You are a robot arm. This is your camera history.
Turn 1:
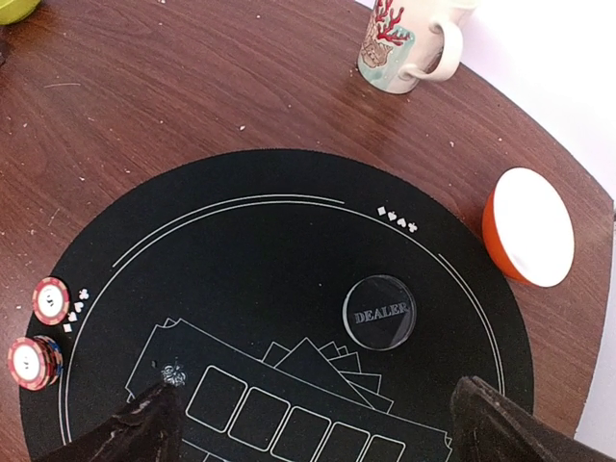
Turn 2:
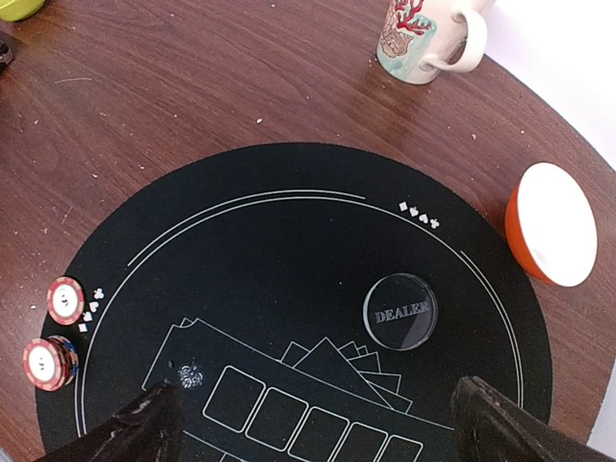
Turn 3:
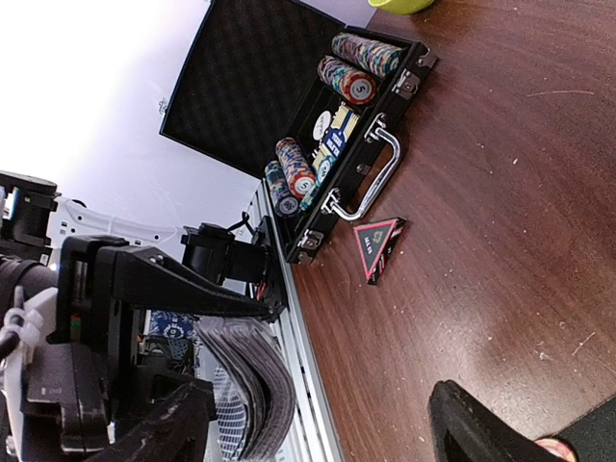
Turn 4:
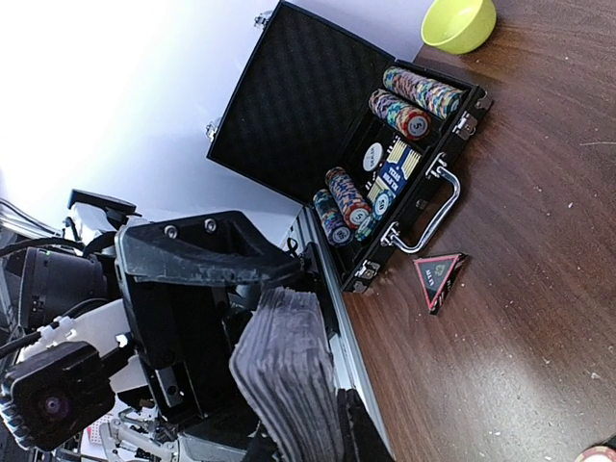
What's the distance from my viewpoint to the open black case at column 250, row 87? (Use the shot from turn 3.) Somewhere near 0.49 m.
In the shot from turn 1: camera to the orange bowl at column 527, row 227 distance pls The depth is 0.28 m.
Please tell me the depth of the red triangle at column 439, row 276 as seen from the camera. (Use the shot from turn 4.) The depth is 0.31 m.
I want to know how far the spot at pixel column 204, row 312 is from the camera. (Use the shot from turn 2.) 0.23 m from the camera.
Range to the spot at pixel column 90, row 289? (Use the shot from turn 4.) It's roughly 0.18 m from the lens.
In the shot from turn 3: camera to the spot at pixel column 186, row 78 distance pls 0.47 m or so.
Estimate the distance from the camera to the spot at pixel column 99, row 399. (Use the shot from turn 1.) The camera is 0.19 m from the spot at pixel column 99, row 399.
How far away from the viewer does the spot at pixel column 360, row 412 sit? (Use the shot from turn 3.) The depth is 0.27 m.
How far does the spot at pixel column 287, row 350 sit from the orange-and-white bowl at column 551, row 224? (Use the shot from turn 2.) Roughly 0.27 m.
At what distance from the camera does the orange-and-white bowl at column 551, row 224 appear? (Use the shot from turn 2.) Somewhere near 0.26 m.
